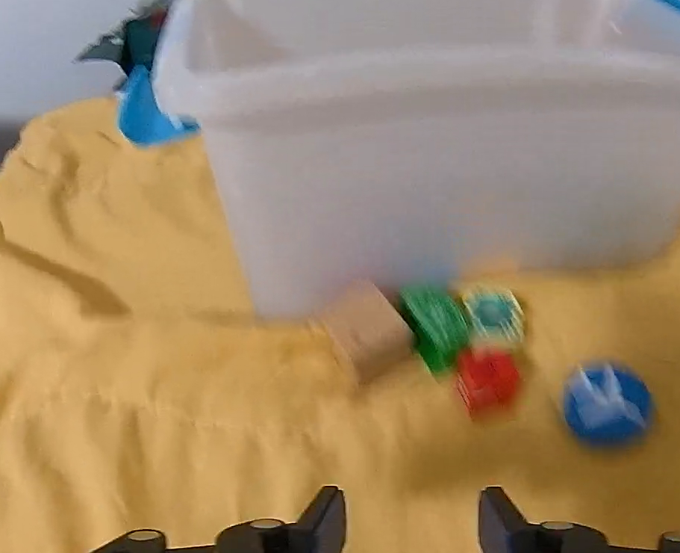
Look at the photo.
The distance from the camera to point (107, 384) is 23 cm.
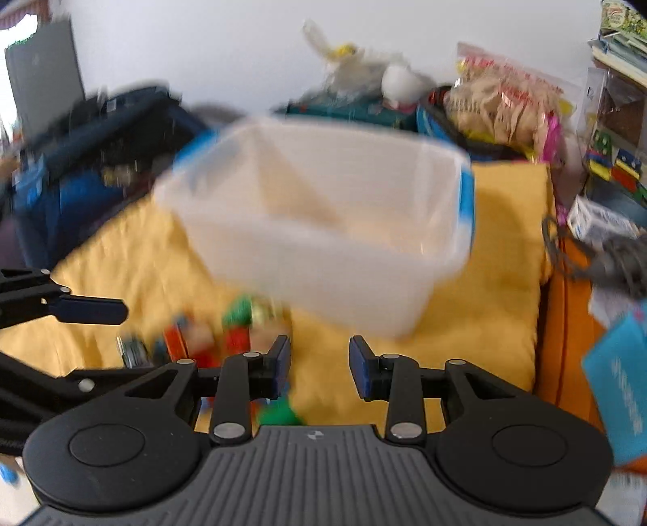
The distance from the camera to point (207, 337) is 26 cm.
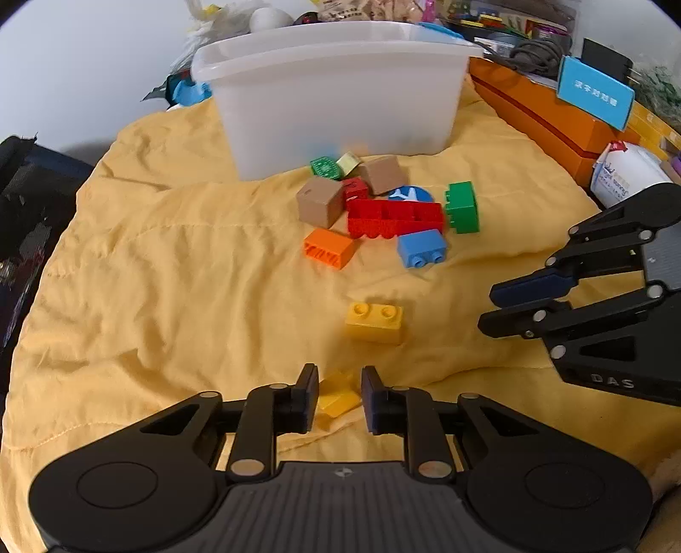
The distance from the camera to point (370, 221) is 22 cm.
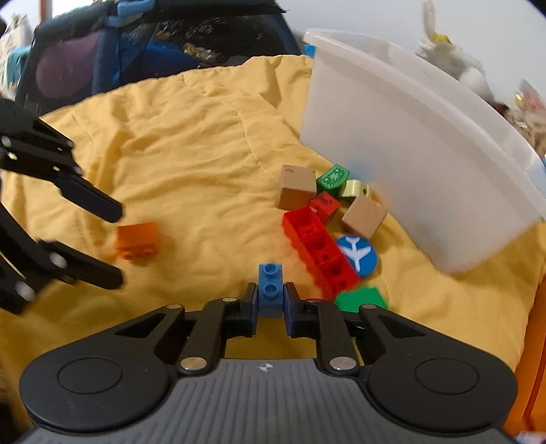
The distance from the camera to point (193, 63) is 68 cm.
